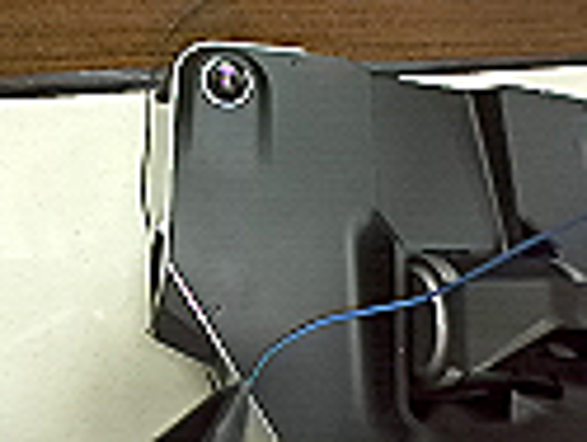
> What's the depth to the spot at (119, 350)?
516mm or so.
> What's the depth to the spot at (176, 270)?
416mm or so.
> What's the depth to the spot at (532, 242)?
369mm or so.
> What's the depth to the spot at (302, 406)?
410mm or so.
